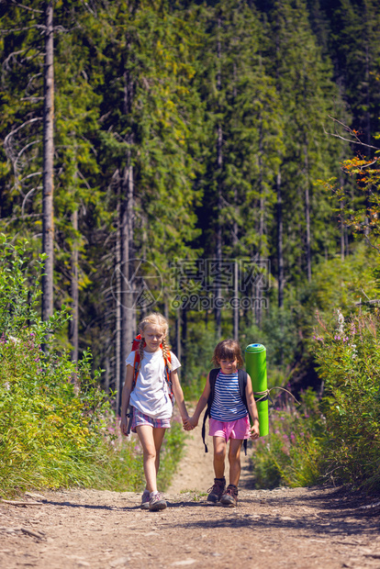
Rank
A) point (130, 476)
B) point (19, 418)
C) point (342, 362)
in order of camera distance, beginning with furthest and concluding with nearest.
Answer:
point (130, 476), point (342, 362), point (19, 418)

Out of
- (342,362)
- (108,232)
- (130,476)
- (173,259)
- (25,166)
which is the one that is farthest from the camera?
(173,259)

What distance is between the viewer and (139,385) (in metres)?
11.3

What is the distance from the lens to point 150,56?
120 feet

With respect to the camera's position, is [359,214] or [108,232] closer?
[359,214]

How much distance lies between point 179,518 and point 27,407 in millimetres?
2555

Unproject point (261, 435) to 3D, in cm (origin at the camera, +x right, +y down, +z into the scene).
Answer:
(75, 160, 1283)

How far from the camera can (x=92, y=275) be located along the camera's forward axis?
1555 inches

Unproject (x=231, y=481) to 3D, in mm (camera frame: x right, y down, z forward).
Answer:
(400, 1885, 11625)

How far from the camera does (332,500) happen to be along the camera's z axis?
40.1 feet

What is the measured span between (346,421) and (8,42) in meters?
21.6

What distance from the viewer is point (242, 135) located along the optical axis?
200ft

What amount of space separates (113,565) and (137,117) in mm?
29221

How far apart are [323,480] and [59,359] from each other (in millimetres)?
3572

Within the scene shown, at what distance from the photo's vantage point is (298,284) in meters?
77.4

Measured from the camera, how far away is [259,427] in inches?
490

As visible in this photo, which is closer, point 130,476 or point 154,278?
point 130,476

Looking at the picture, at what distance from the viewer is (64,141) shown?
32.8 meters

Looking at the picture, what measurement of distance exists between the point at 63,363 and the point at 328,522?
18.3ft

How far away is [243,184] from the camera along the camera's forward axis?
60.5 m

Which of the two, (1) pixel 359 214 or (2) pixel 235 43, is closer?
(1) pixel 359 214

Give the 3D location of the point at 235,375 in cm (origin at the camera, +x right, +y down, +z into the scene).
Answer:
(43, 87, 1156)

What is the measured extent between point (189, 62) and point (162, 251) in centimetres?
1828
